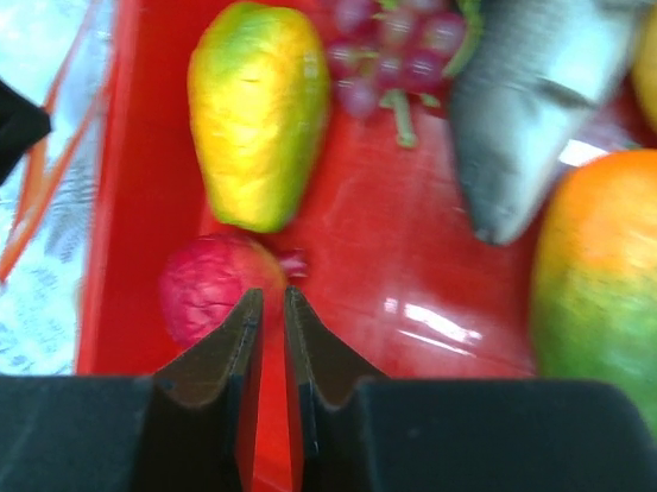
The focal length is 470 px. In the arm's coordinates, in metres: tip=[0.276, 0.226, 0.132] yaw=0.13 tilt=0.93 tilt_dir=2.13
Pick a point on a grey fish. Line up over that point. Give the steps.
Grey fish: pixel (538, 77)
Spot straight below the gripper: (376, 265)
Gap right in the image ≈ 0.072 m
Gap up in the image ≈ 0.076 m
Image right, in the arm's axes = (cos(yaw), sin(yaw)) = (cos(0.13), sin(0.13)) = (0.992, 0.130)
Image up, in the arm's axes = (-sin(yaw), cos(yaw)) = (-0.130, 0.992)
Move = gap right * image right + gap up * image up = 0.072 * (0.992, 0.130) + 0.076 * (-0.130, 0.992) = (0.062, 0.085) m
Goal = tip + move = (0.276, 0.226) + (0.062, 0.085) = (0.338, 0.311) m
Length of the move = sqrt(0.062^2 + 0.085^2) = 0.105 m
Lined up before moving (within 0.02 m)? 0.105 >= 0.02, so no
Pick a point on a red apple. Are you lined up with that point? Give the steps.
Red apple: pixel (208, 291)
Spot straight below the gripper: (376, 265)
Gap right in the image ≈ -0.061 m
Gap up in the image ≈ -0.009 m
Image right, in the arm's axes = (cos(yaw), sin(yaw)) = (cos(0.13), sin(0.13)) = (0.992, 0.130)
Image up, in the arm's axes = (-sin(yaw), cos(yaw)) = (-0.130, 0.992)
Move = gap right * image right + gap up * image up = -0.061 * (0.992, 0.130) + (-0.009) * (-0.130, 0.992) = (-0.059, -0.017) m
Goal = tip + move = (0.276, 0.226) + (-0.059, -0.017) = (0.217, 0.209) m
Length of the move = sqrt((-0.059)^2 + (-0.017)^2) = 0.061 m
Lined up (within 0.02 m)? 0.061 >= 0.02, so no
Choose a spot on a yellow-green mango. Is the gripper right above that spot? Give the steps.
Yellow-green mango: pixel (257, 113)
Spot straight below the gripper: (376, 265)
Gap right in the image ≈ -0.035 m
Gap up in the image ≈ 0.071 m
Image right, in the arm's axes = (cos(yaw), sin(yaw)) = (cos(0.13), sin(0.13)) = (0.992, 0.130)
Image up, in the arm's axes = (-sin(yaw), cos(yaw)) = (-0.130, 0.992)
Move = gap right * image right + gap up * image up = -0.035 * (0.992, 0.130) + 0.071 * (-0.130, 0.992) = (-0.044, 0.066) m
Goal = tip + move = (0.276, 0.226) + (-0.044, 0.066) = (0.232, 0.292) m
Length of the move = sqrt((-0.044)^2 + 0.066^2) = 0.079 m
Lined up (within 0.02 m)? 0.079 >= 0.02, so no
